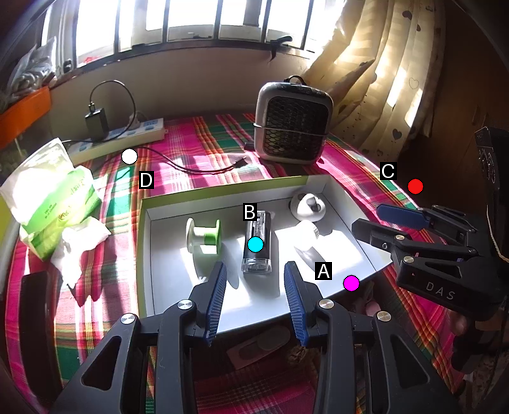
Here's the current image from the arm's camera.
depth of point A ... 18.1 cm
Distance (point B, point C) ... 100.0 cm
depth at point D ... 30.2 cm
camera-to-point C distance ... 73.3 cm
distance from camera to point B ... 17.8 cm
